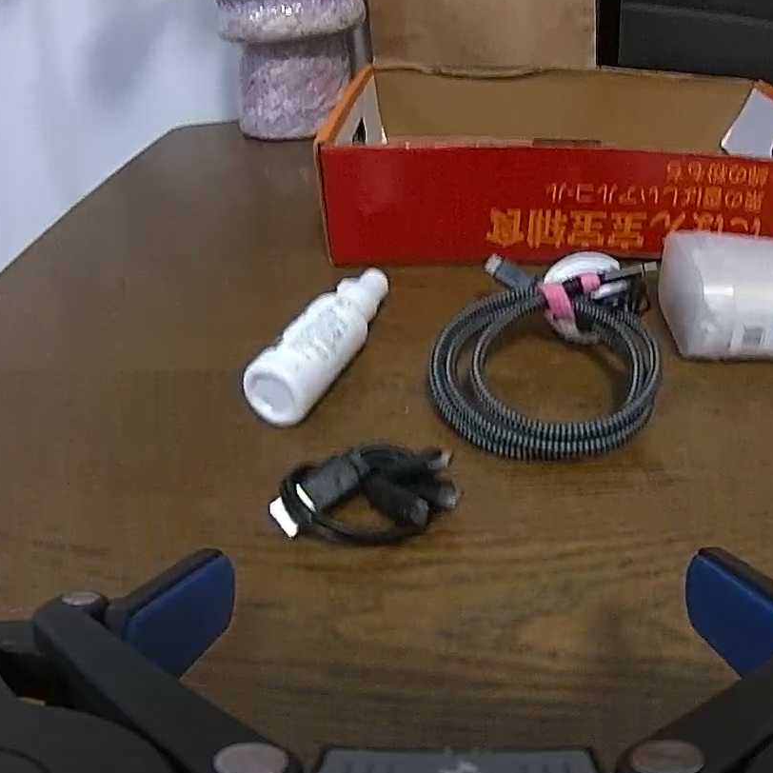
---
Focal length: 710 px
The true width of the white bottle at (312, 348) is 0.03 metres.
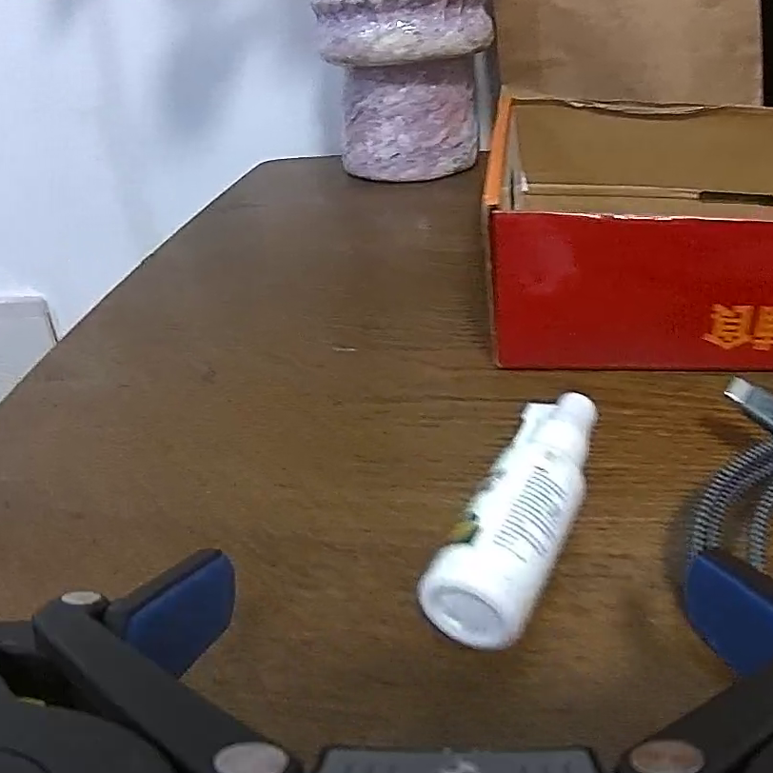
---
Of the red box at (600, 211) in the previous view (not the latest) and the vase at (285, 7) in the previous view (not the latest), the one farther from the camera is the vase.
